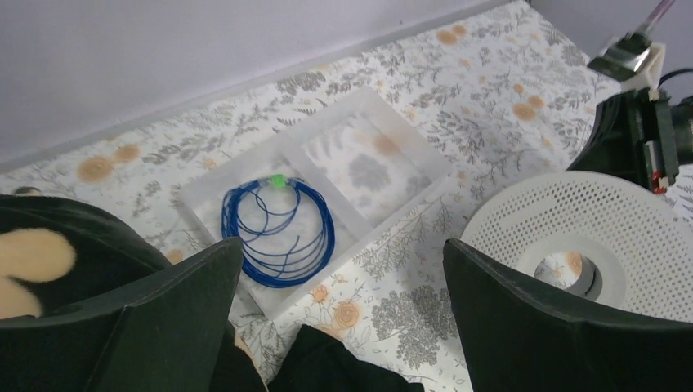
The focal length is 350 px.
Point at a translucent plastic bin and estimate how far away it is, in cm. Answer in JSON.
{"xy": [355, 150], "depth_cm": 50.8}
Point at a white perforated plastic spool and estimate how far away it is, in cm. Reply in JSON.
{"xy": [578, 211], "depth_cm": 30.4}
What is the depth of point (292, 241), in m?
0.429
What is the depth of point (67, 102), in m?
0.414
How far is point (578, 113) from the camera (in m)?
0.617
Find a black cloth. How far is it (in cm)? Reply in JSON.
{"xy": [321, 367], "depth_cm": 35.4}
